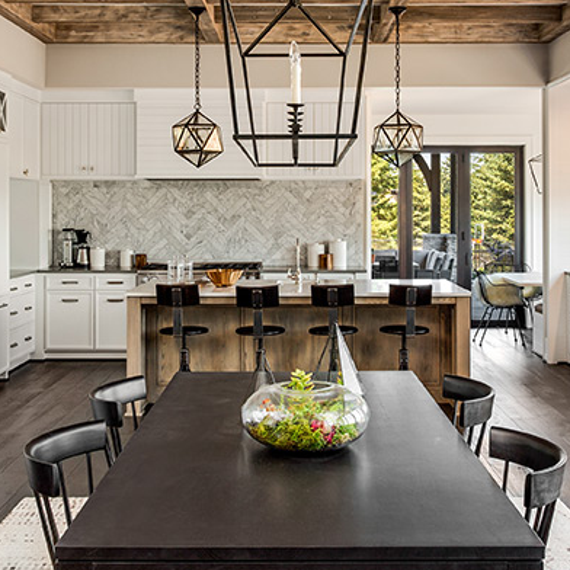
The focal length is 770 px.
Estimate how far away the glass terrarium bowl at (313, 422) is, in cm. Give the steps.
Endpoints: (241, 416), (369, 416)
Actual span ≈ 35.2 cm
Span in pixels = 369 - 241 = 128 px
Depth = focal length · actual span / span in pixels = 770 · 35.2 / 128 = 211.8 cm
